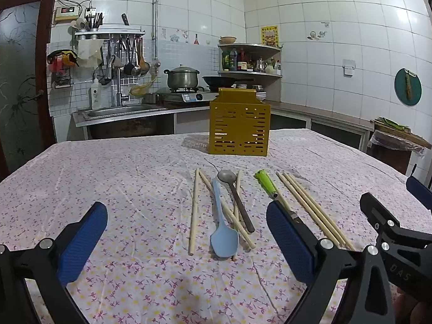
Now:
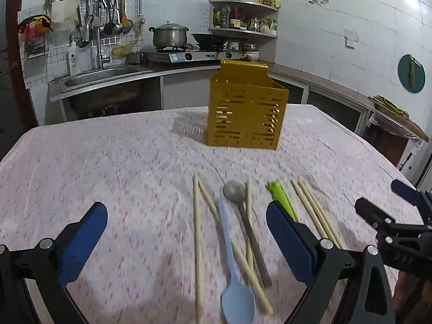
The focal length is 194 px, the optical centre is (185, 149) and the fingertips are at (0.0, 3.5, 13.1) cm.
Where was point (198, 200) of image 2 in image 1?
[198, 182]
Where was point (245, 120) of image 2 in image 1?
[237, 131]
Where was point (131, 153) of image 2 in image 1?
[148, 156]
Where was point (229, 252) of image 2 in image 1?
[219, 208]
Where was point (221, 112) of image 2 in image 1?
[218, 126]
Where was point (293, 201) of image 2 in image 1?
[277, 184]
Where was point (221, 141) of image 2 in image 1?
[220, 149]
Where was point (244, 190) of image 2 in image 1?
[234, 175]
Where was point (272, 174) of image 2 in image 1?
[260, 169]
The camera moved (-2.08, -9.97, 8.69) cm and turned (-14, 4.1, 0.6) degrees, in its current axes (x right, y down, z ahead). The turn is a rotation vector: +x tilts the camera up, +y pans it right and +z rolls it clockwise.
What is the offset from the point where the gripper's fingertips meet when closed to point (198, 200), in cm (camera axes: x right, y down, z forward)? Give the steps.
In image 1: (198, 182)
Lens distortion: small
Corrected for the turn = (198, 182) rotated by (14, -4.1, -0.6) degrees = (184, 134)
Disparity in y = 134 - 200 = -66 px
Pixels from centre = 134 - 149 = -15 px
Depth = (focal length * move down - pixels from centre * move ahead) / disparity = (194 * (-9.97) - (-15) * 8.69) / (-66) = (-1934.18 - (-130.35)) / (-66) = -1803.83 / (-66) = 27.3 cm
Right of the camera: about 1.9 cm
Down from the camera: about 7.4 cm
Offset = (right, down, depth) - fingertips = (1.9, 7.4, 27.3) - (0.0, 3.5, 13.1) = (1.9, 3.9, 14.2) cm
Is that point where the fingertips would close? no
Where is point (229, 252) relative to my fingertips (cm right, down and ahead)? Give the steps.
In image 1: (219, 208)
Lens distortion: too large to triangulate
Depth: about 19.1 cm
Right of the camera: about 4.9 cm
Down from the camera: about 11.6 cm
Offset = (right, down, depth) - fingertips = (4.9, 11.6, 19.1) - (0.0, 3.5, 13.1) = (4.9, 8.1, 6.0) cm
Is that point where the fingertips would close? no
